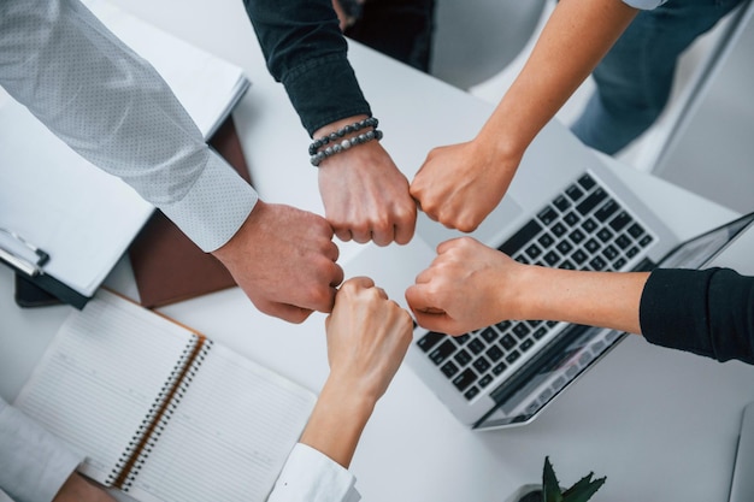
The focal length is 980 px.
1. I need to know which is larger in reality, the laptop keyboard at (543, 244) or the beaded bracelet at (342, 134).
laptop keyboard
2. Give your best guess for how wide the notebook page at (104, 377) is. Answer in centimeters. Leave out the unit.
12
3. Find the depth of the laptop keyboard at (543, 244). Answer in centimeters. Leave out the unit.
105
